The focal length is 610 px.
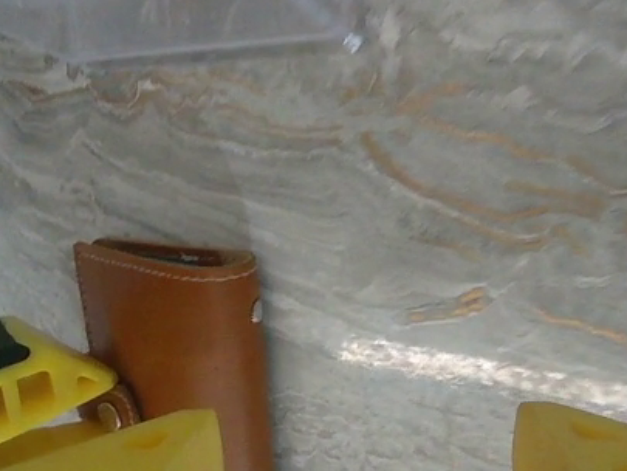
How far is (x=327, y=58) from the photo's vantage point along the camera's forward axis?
15.6 centimetres

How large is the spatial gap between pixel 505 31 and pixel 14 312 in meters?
0.229

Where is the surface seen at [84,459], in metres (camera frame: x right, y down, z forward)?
(-0.028, 0.028, 0.078)

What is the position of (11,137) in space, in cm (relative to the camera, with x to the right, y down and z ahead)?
(-11.5, -3.8, 23.7)

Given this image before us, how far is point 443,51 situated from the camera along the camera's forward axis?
0.456 ft

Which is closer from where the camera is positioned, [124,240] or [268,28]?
[268,28]

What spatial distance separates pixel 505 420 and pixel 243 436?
0.077 m

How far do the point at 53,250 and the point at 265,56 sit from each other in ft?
0.414

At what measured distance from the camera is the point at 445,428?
0.165 m

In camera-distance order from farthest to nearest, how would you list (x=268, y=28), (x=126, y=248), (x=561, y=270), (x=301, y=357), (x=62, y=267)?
(x=62, y=267) → (x=126, y=248) → (x=301, y=357) → (x=268, y=28) → (x=561, y=270)

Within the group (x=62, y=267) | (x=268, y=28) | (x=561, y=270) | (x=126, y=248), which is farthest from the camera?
(x=62, y=267)

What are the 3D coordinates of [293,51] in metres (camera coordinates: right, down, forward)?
(-0.005, -0.049, 0.161)

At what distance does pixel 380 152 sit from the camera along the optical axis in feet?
0.507

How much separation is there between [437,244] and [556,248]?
29 millimetres

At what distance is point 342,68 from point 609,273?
82 millimetres

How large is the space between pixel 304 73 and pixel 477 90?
0.048 meters

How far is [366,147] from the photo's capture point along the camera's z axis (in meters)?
0.157

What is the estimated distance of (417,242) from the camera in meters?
0.155

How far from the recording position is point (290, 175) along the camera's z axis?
172 millimetres

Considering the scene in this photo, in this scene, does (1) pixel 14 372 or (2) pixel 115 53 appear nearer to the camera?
(1) pixel 14 372

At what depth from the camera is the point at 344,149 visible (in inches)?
6.31

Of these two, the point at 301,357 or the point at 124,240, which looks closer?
the point at 301,357

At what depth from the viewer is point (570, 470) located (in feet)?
0.229
